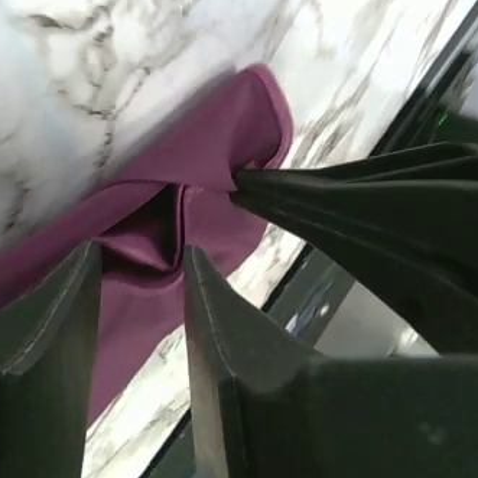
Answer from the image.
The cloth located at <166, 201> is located 4 cm from the end effector's fingertips.
